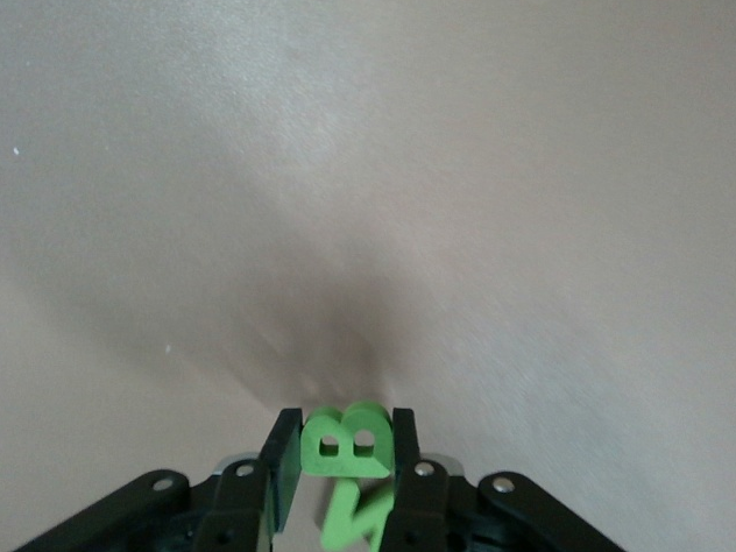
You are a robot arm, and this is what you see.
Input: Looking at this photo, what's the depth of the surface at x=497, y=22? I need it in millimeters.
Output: 160
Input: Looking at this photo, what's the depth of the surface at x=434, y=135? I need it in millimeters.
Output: 165
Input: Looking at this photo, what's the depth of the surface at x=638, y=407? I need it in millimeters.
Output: 180
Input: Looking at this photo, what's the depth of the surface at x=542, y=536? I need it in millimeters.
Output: 90
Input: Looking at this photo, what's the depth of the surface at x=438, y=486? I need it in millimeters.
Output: 110
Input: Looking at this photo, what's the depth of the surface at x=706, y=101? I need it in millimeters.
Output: 163
